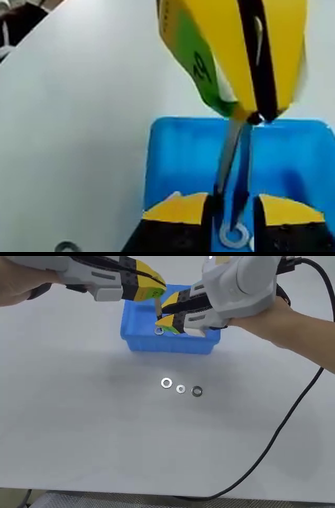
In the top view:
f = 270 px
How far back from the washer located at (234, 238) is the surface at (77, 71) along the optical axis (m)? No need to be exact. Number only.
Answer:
0.14
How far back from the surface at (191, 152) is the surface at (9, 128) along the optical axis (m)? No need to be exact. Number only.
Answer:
0.05
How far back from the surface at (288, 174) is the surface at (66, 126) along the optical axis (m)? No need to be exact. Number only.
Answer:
0.05
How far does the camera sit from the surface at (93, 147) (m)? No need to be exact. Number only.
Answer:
0.23
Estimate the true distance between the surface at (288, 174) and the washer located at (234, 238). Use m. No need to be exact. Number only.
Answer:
0.07
